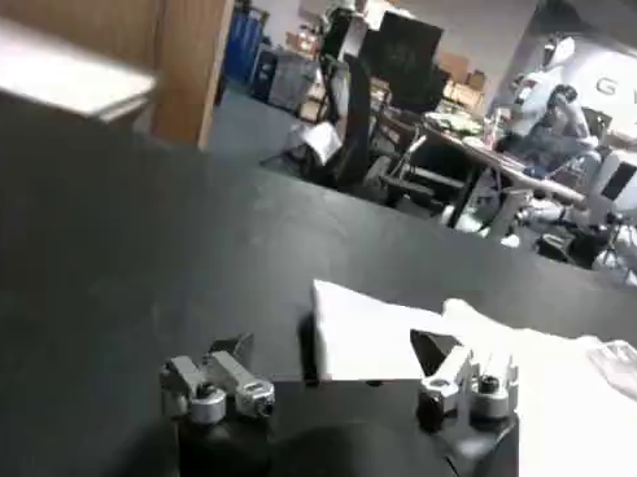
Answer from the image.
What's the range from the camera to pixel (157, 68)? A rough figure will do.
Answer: 1.2 m.
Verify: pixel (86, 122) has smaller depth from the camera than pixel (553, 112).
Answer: Yes.
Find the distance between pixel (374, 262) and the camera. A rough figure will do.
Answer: 0.4 m.
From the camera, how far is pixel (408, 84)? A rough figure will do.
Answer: 2.4 m.
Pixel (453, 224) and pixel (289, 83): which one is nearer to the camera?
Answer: Pixel (453, 224).
